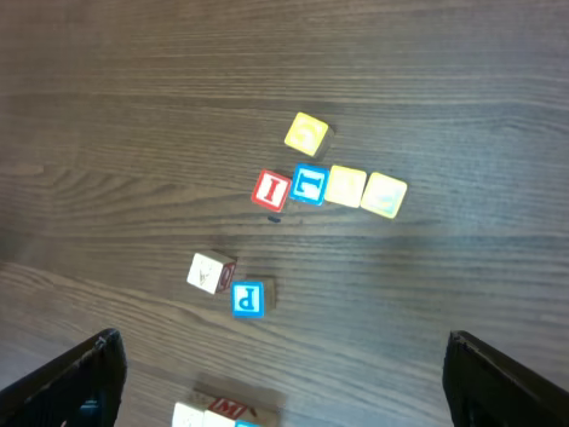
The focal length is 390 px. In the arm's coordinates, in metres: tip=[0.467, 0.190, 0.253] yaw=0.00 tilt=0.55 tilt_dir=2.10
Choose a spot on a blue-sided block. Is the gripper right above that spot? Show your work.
Blue-sided block: pixel (311, 177)
Where the gripper would land: (370, 258)
Offset right in the image ≈ -0.045 m
Offset up in the image ≈ 0.069 m
Image right, in the arm's axes = (cos(yaw), sin(yaw)) = (cos(0.00), sin(0.00)) = (1.000, 0.000)
Image up, in the arm's axes = (-sin(yaw), cos(yaw)) = (0.000, 1.000)
Move = offset right × image right + offset up × image up = -0.045 × (1.000, 0.000) + 0.069 × (0.000, 1.000) = (-0.045, 0.069) m
New position = tip + move = (0.467, 0.190) + (-0.045, 0.069) = (0.422, 0.259) m
Distance to move = √((-0.045)² + 0.069²) = 0.082 m
Lined up (within 0.02 m)? 0.082 ≥ 0.02, so no
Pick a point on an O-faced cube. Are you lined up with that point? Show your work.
O-faced cube: pixel (211, 270)
Where the gripper would land: (370, 258)
Offset right in the image ≈ -0.139 m
Offset up in the image ≈ -0.012 m
Image right, in the arm's axes = (cos(yaw), sin(yaw)) = (cos(0.00), sin(0.00)) = (1.000, 0.000)
Image up, in the arm's axes = (-sin(yaw), cos(yaw)) = (0.000, 1.000)
Move = offset right × image right + offset up × image up = -0.139 × (1.000, 0.000) + (-0.012) × (0.000, 1.000) = (-0.139, -0.012) m
New position = tip + move = (0.467, 0.190) + (-0.139, -0.012) = (0.328, 0.178) m
Distance to move = √((-0.139)² + (-0.012)²) = 0.140 m
Lined up (within 0.02 m)? 0.140 ≥ 0.02, so no
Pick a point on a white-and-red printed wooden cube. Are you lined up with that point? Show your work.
White-and-red printed wooden cube: pixel (274, 185)
Where the gripper would land: (370, 258)
Offset right in the image ≈ -0.079 m
Offset up in the image ≈ 0.063 m
Image right, in the arm's axes = (cos(yaw), sin(yaw)) = (cos(0.00), sin(0.00)) = (1.000, 0.000)
Image up, in the arm's axes = (-sin(yaw), cos(yaw)) = (0.000, 1.000)
Move = offset right × image right + offset up × image up = -0.079 × (1.000, 0.000) + 0.063 × (0.000, 1.000) = (-0.079, 0.063) m
New position = tip + move = (0.467, 0.190) + (-0.079, 0.063) = (0.388, 0.253) m
Distance to move = √((-0.079)² + 0.063²) = 0.101 m
Lined up (within 0.02 m)? 0.101 ≥ 0.02, so no
